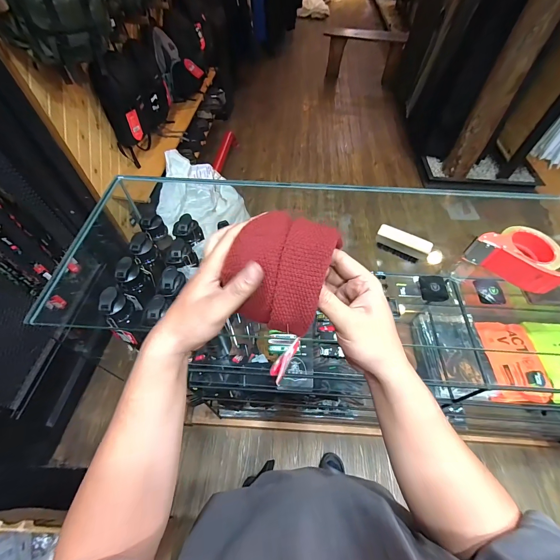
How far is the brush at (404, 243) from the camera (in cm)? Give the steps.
Opposite edges: (377, 231), (429, 252)
True size across the line of sight ≈ 10.7 cm
Apparent size = sqrt((429 - 377)^2 + (252 - 231)^2) = 56 px
Focal length ≈ 280 px
Distance from the camera = focal length * true size / apparent size = 280 * 10.7 / 56 = 53.5 cm
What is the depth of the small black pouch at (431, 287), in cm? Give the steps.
Opposite edges: (419, 288), (447, 288)
True size across the line of sight ≈ 8.2 cm
Apparent size = 447 - 419 = 28 px
Distance from the camera = focal length * true size / apparent size = 280 * 8.2 / 28 = 82.0 cm
